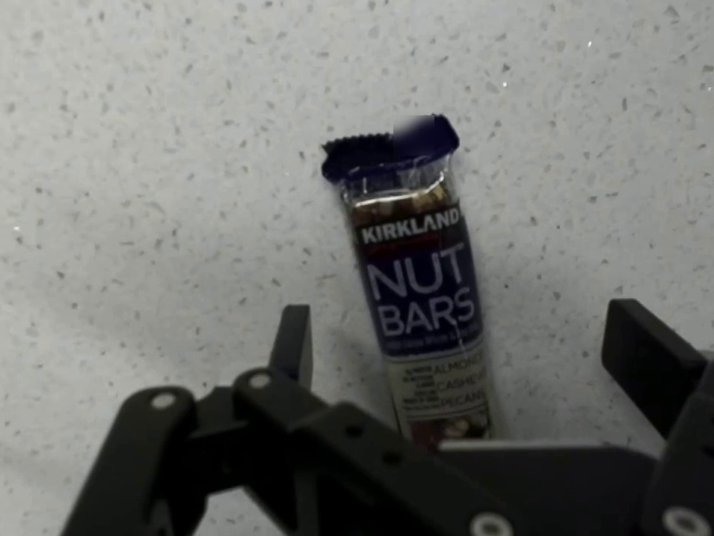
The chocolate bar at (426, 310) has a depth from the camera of 17 centimetres.
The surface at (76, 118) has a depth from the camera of 18 centimetres.
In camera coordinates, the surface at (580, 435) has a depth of 20 centimetres.
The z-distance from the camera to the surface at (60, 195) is 18 centimetres.
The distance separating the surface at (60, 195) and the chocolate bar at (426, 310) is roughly 13 centimetres.
